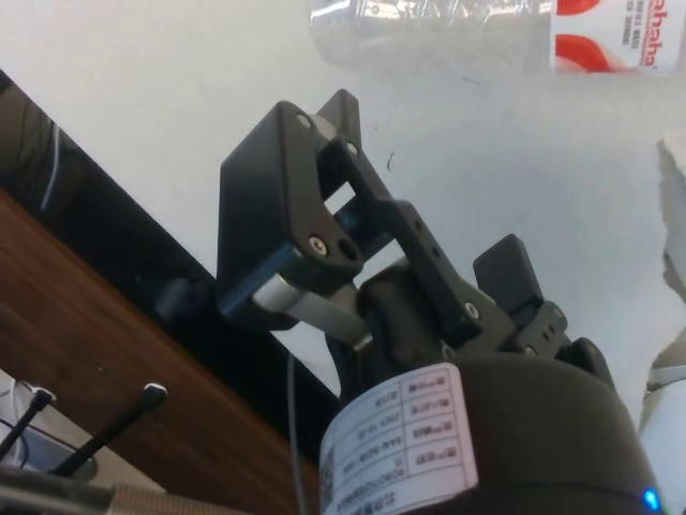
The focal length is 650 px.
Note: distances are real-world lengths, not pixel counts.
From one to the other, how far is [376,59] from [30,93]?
269 mm

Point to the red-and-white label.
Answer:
(616, 37)

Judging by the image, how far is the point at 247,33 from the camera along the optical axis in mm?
382

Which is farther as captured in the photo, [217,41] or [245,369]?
[245,369]

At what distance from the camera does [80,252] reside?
703mm

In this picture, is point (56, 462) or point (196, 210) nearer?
point (196, 210)

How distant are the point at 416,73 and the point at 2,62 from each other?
298mm

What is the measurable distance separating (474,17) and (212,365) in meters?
0.577

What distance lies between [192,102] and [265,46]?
0.076 metres

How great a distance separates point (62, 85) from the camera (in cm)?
45.9

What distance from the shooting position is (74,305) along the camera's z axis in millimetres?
769

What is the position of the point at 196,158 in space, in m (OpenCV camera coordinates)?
(-0.107, -0.080, 0.471)

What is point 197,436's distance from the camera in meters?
0.935

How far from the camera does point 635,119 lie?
0.346 metres

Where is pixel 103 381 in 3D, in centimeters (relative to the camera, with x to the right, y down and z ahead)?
(-33.1, 15.4, 90.0)

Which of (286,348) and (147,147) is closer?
(147,147)

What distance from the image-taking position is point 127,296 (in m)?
0.740

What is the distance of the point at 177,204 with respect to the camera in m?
0.515
